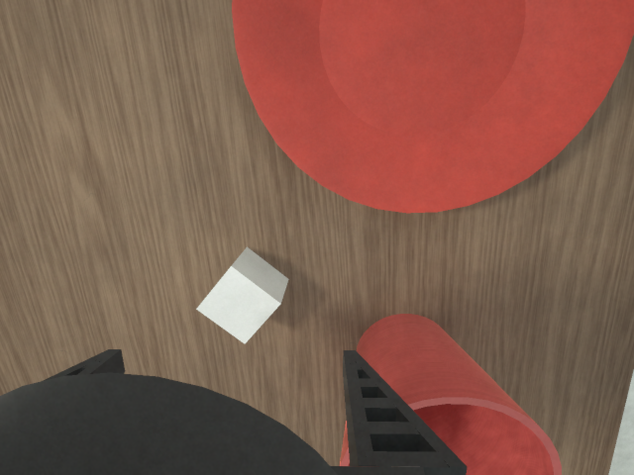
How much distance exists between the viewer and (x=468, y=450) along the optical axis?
0.555ft

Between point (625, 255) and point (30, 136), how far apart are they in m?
0.34

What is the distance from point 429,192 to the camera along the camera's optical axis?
0.529 ft

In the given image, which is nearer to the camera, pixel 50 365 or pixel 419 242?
pixel 419 242

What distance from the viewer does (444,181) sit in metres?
0.16

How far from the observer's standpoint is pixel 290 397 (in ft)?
0.72

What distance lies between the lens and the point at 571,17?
14.4 centimetres

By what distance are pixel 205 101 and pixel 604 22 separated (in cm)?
18.4

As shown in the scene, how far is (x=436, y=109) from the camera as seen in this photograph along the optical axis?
0.536ft

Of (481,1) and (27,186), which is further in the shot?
(27,186)

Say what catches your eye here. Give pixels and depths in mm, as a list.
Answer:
- block [245,296]: 167 mm
- plate [427,89]: 161 mm
- cup [455,380]: 127 mm

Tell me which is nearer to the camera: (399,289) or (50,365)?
(399,289)

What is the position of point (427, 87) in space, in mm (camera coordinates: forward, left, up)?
(161, -54, 74)

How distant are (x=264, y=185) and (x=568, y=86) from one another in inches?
5.97

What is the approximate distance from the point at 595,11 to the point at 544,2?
0.80 inches

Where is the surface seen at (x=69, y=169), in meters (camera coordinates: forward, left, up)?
(0.184, 0.139, 0.038)

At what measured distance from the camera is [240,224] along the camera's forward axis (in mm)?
189

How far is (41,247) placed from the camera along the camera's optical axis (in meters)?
0.20
